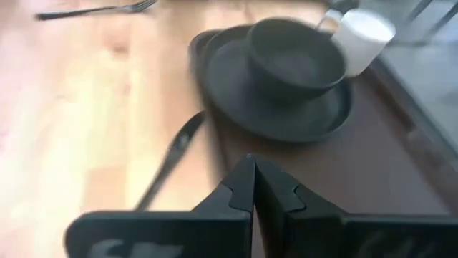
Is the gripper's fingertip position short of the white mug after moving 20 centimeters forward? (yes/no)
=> yes
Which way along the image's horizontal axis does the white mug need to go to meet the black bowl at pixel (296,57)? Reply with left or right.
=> left
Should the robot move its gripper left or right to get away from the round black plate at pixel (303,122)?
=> left
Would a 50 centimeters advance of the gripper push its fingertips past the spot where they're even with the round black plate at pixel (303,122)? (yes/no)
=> yes
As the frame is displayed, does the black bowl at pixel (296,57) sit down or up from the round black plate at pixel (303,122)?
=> up
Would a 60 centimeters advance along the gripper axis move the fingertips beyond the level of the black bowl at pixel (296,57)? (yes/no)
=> yes
